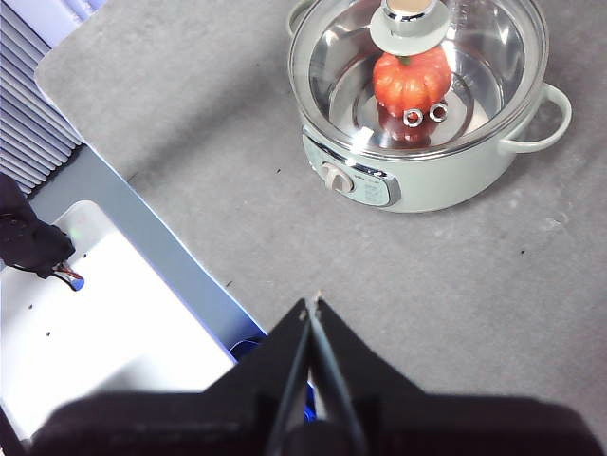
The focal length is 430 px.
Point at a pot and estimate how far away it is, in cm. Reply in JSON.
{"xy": [386, 165], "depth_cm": 38.7}
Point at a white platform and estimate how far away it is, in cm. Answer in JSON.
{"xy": [123, 332], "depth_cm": 51.2}
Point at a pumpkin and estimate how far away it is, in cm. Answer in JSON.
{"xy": [413, 81], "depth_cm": 43.3}
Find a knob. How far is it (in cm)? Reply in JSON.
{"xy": [338, 180], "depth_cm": 43.5}
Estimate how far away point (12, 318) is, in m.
0.552
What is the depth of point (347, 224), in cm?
50.9
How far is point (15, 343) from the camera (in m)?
0.538
